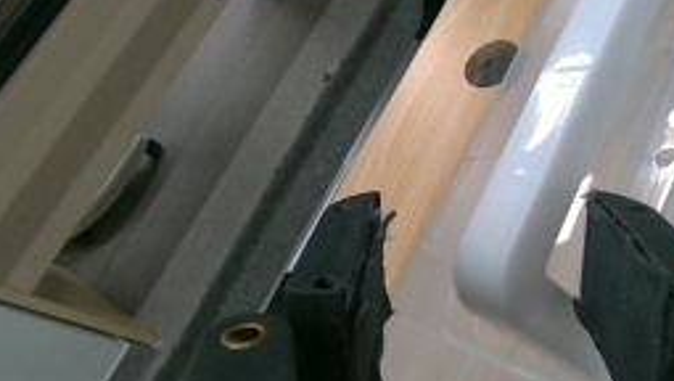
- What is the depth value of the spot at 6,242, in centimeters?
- about 125 centimeters
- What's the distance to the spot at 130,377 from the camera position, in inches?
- about 57 inches
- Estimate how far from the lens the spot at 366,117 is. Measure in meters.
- about 1.44 meters
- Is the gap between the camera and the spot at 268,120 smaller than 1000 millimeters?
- no
